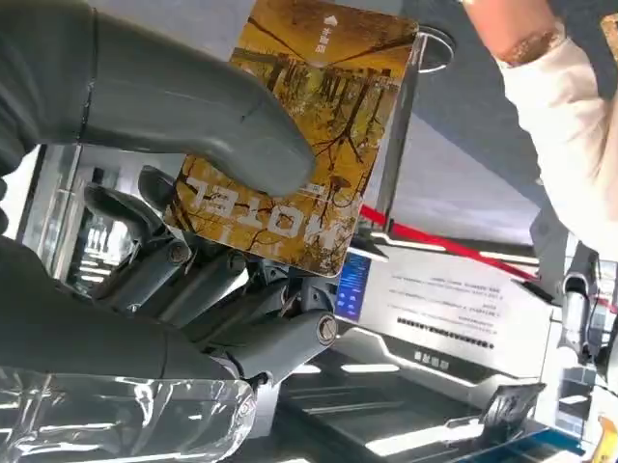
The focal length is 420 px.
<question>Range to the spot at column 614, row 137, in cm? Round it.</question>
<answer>It's about 55 cm away.</answer>
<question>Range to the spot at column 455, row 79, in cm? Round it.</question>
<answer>It's about 218 cm away.</answer>
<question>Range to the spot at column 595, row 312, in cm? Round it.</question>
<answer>It's about 173 cm away.</answer>
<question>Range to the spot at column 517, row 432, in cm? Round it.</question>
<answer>It's about 459 cm away.</answer>
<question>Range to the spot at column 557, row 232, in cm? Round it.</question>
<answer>It's about 302 cm away.</answer>
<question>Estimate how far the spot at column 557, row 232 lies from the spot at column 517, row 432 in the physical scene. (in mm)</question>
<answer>Approximately 2751 mm.</answer>
